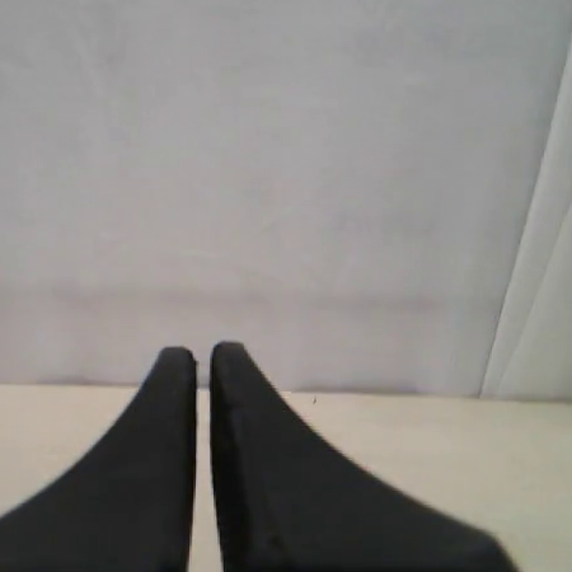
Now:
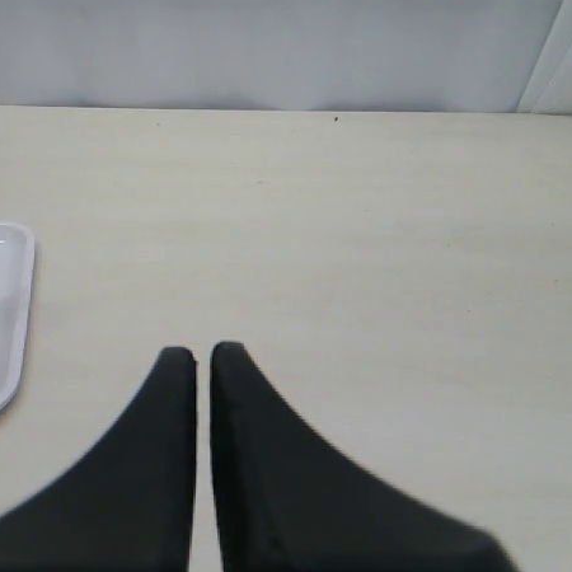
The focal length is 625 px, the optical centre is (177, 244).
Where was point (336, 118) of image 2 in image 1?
[314, 400]
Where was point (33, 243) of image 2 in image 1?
hidden
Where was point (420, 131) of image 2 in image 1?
[393, 415]
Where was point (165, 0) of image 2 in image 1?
[158, 297]
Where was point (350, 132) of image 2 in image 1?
[328, 415]
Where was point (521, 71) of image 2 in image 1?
[478, 360]
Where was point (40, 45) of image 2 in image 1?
[45, 331]
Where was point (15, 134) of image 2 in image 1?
[15, 415]
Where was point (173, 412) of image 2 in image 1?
on the gripper
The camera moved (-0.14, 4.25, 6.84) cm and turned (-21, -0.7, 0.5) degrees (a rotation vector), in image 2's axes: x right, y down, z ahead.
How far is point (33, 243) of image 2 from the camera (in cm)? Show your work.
Same point in image 1: hidden, so can't triangulate
Depth ≈ 47.2 cm
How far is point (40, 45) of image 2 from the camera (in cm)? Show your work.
Same point in image 1: (45, 331)
Lens distortion: small
Corrected for the turn = (45, 331) rotated by (21, 0.7, -0.5) degrees = (51, 100)
Parallax in y = 100 − 45 = 55 px
Pixels from centre = 100 − 244 = -144 px
Depth = (focal length × move down − pixels from centre × move ahead) / parallax = (625 × 4.25 − (-144) × 6.84) / 55 = (2656.25 − (-984.96)) / 55 = 3641.21 / 55 = 66.2 cm
